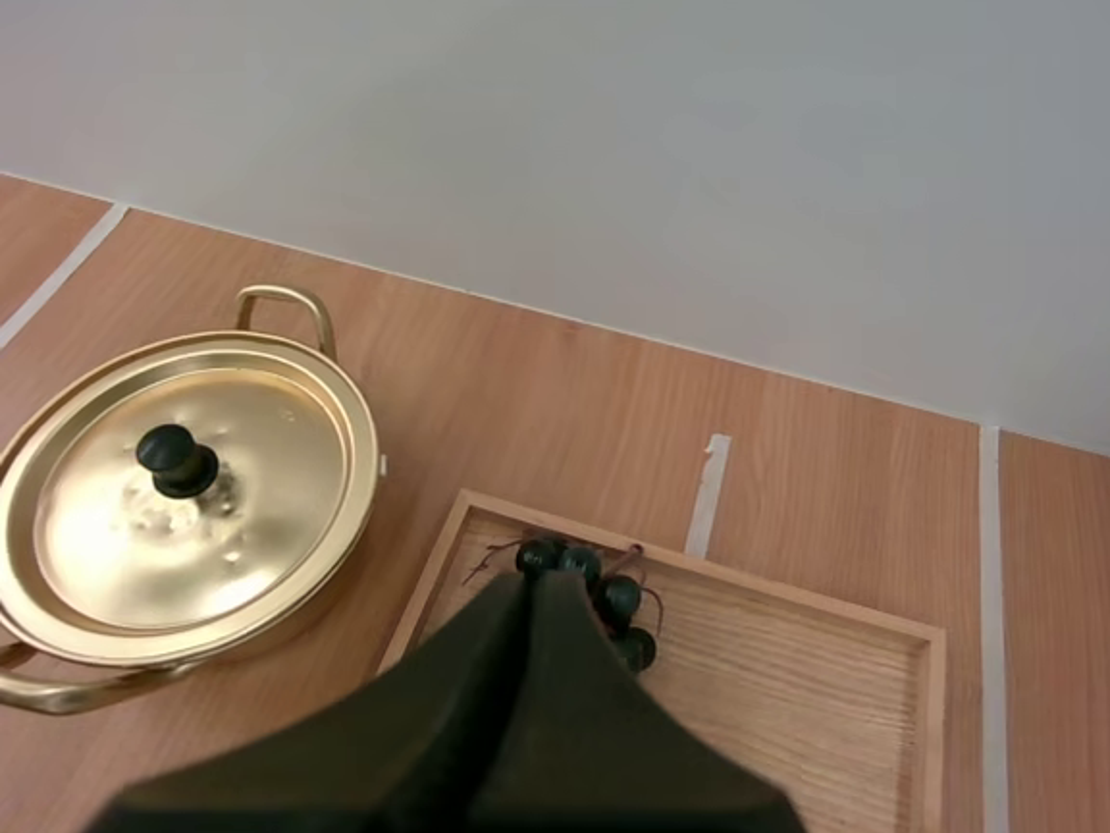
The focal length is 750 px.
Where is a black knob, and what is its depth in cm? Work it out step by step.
Pixel: (182, 465)
Edge pixels: (147, 432), (203, 488)
Size in the image = sqrt((203 - 147)**2 + (488 - 432)**2) = 79 px
Real size ~ 3.3 cm
Depth = focal length * real size / size in the image = 750 * 3.3 / 79 = 31.3 cm
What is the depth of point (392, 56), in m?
0.371
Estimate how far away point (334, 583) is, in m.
0.368
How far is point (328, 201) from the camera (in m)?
0.472
